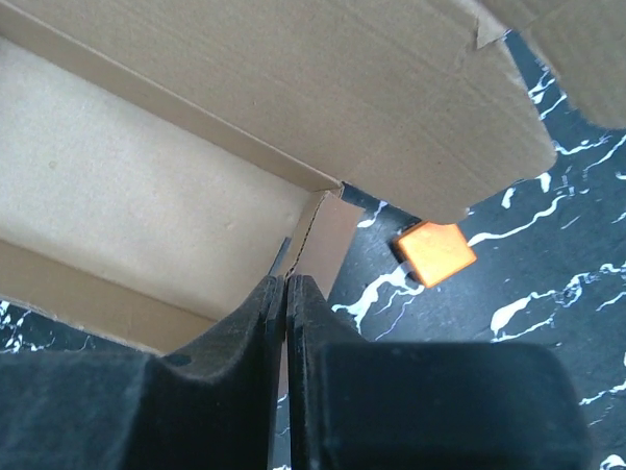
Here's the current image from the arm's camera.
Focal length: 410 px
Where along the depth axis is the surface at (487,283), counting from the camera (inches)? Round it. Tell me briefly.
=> In camera coordinates, the surface at (487,283) has a depth of 9 in.
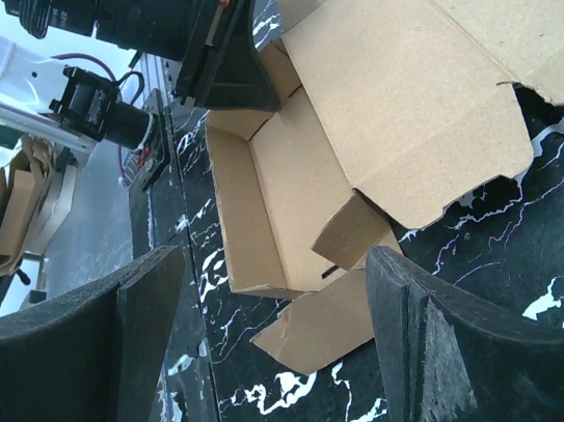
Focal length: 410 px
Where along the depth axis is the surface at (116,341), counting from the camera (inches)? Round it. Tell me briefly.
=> In camera coordinates, the surface at (116,341) has a depth of 4 in.
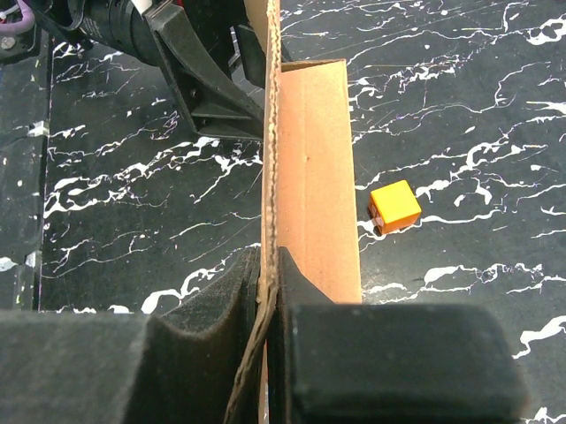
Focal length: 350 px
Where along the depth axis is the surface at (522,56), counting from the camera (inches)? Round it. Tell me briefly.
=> In camera coordinates, the surface at (522,56) has a depth of 13 in.
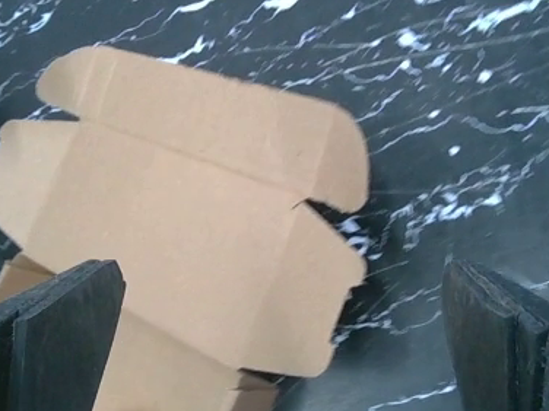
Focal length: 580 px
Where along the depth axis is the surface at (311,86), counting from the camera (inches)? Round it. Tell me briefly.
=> In camera coordinates, the surface at (311,86) has a depth of 15 in.
